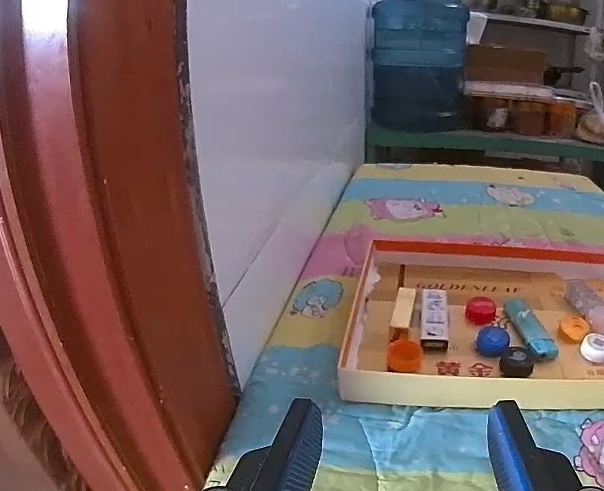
distance the white box at (434, 315) and pixel (373, 33)
I need it in centimeters. Round it. Spell it out. -> One hundred one centimetres
Seen from the camera, which is farther off, the orange cap at (404, 355) or the shallow cardboard tray at (514, 389)? -> The orange cap
does the white box at (434, 315) exceed 60 centimetres in distance from the camera -> No
Estimate the distance that separates the orange cap at (404, 355) and the shallow cardboard tray at (514, 389). I need it in centimeters. Round it. Spell it out. -> Ten centimetres
More than 16 centimetres between the camera and the teal lighter at (530, 329)? -> Yes
Say the depth of the white cap at (596, 348). I need it in centimeters. Round it. Spell it out. -> Thirty-four centimetres
Pixel (491, 86) is it farther from camera than pixel (148, 192)? -> Yes
Give me the depth of pixel (373, 33). I need it in centimeters. Round it. Spell it out. -> One hundred eighteen centimetres
